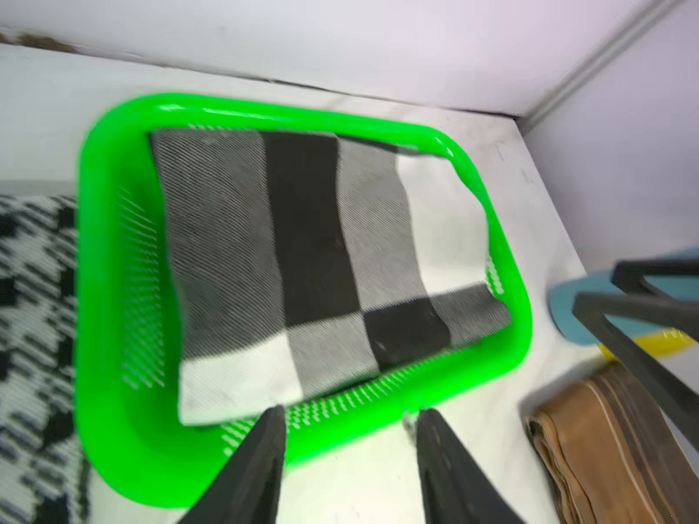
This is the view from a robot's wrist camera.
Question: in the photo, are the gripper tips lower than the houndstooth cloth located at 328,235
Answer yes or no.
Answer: yes

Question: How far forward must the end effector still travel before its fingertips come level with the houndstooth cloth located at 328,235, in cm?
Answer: 17.9 cm

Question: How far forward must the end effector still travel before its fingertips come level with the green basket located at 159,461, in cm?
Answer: 3.6 cm

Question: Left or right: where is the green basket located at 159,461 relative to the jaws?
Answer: left

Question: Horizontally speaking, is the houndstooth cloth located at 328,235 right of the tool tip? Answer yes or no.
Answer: no

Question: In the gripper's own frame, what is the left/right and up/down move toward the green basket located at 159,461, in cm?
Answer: left 11.1 cm; down 8.1 cm

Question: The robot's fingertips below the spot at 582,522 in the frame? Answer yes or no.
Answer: no

